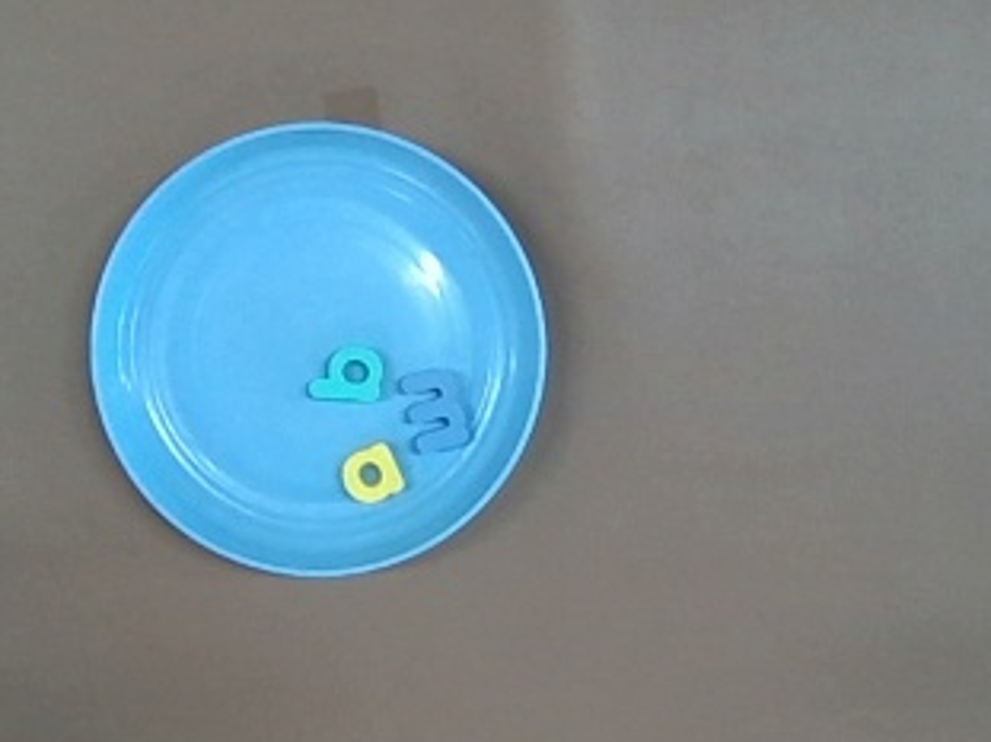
Depth to the blue plate, please. Tell me briefly. -> Looks like 55.3 cm.
Tell me the width of the blue plate in the real world. Tell me briefly. -> About 19.8 cm.
